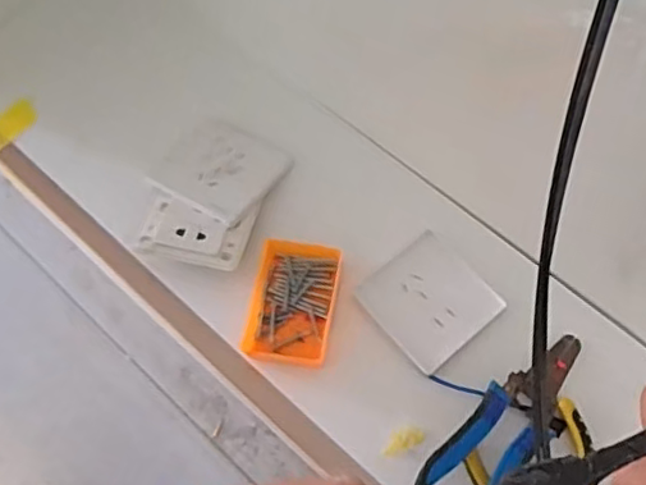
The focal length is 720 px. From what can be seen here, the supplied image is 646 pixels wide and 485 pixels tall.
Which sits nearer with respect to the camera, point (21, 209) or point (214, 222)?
point (214, 222)

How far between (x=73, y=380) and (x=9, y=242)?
7.56 inches

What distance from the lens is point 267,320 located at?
563 mm

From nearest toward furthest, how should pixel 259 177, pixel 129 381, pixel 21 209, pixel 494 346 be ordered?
pixel 494 346
pixel 259 177
pixel 129 381
pixel 21 209

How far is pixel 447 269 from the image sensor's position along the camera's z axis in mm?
567

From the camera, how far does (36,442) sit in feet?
2.432

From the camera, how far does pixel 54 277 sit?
82.0 cm

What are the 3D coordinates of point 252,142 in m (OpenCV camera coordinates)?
(-0.060, -0.086, 0.621)

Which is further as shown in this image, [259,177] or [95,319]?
[95,319]

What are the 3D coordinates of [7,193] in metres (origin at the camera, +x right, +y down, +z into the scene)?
(-0.371, -0.058, 0.875)

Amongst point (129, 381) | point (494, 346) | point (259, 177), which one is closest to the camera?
point (494, 346)

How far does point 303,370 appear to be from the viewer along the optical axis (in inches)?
21.72

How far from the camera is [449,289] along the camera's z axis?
1.838 ft

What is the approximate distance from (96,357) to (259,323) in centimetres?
29.8

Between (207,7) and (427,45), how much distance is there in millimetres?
248

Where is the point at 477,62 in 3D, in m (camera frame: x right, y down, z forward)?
(0.180, -0.209, 0.821)

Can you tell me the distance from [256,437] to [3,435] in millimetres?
252

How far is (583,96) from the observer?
0.309 meters

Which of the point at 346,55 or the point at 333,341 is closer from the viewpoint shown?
the point at 333,341

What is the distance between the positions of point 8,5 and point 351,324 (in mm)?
447

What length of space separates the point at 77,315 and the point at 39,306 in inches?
1.82

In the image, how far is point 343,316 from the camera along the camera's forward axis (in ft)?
1.847

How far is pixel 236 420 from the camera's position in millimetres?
744
